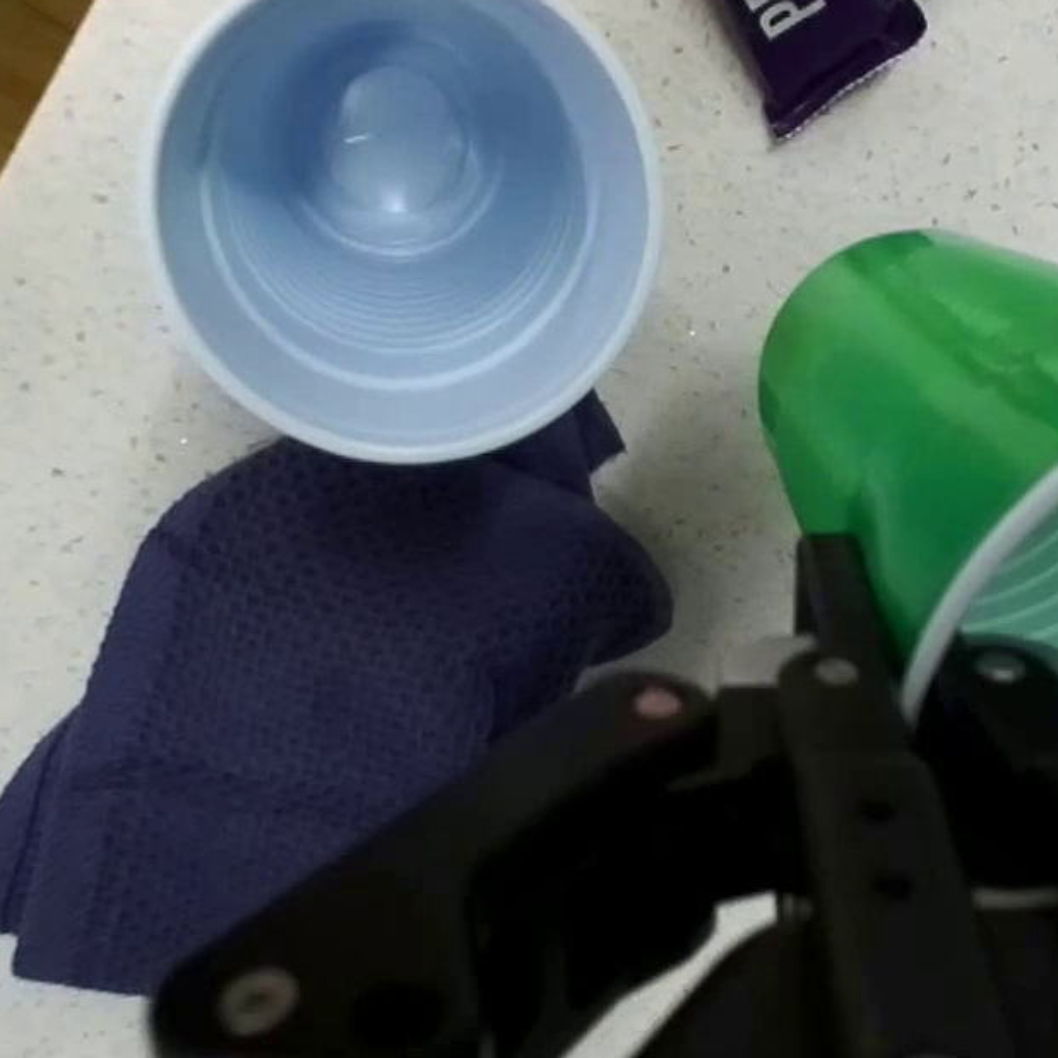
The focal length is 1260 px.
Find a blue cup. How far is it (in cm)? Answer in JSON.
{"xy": [404, 168], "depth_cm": 32.5}
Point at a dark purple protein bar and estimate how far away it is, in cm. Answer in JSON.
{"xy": [824, 23], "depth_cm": 31.9}
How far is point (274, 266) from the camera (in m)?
0.268
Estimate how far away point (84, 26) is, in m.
0.310
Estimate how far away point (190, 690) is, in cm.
33.3
